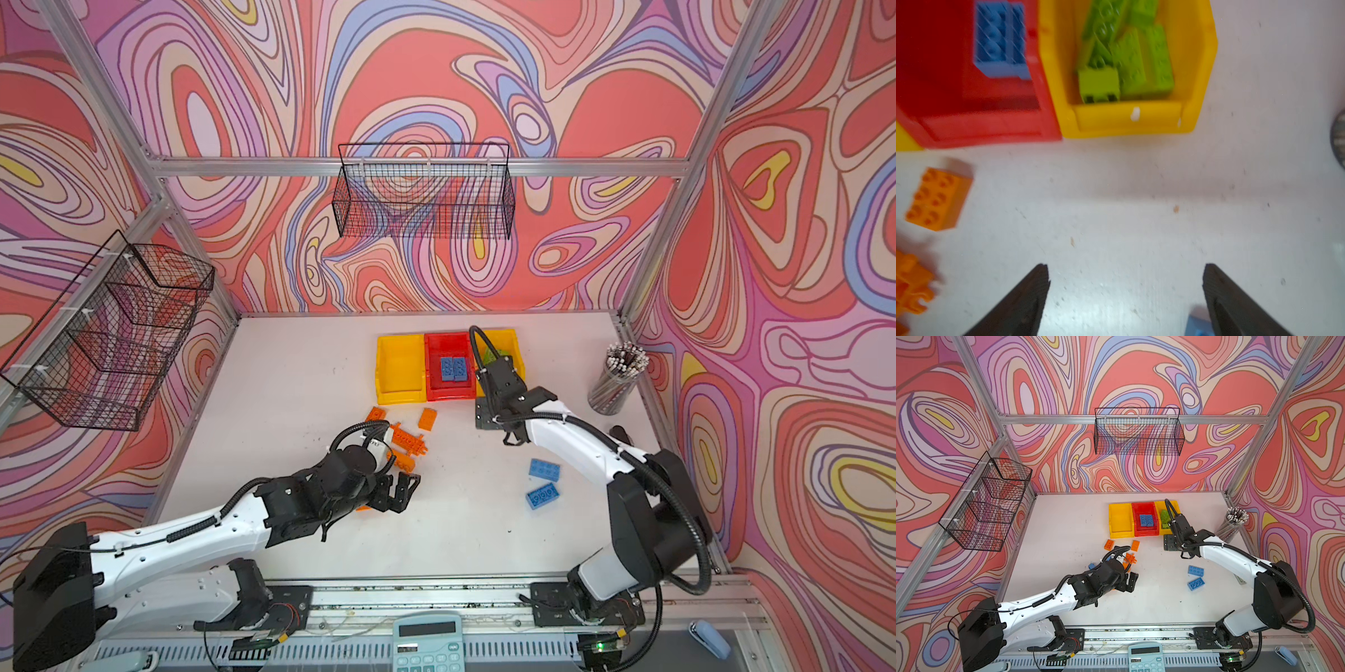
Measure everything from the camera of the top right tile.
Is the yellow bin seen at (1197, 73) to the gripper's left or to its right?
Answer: Right
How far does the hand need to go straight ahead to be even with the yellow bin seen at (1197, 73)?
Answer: 9.4 centimeters
